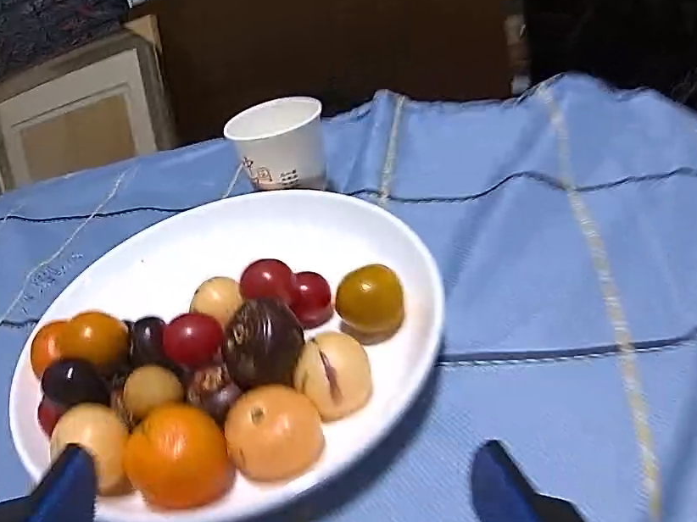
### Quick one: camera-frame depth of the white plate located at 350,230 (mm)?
330 millimeters, roughly.

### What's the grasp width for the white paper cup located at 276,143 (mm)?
Probably around 62 millimeters.

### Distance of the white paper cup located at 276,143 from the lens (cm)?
Estimated at 34.4 centimeters.

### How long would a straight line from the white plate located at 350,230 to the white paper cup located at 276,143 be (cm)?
Roughly 8.0 centimeters.

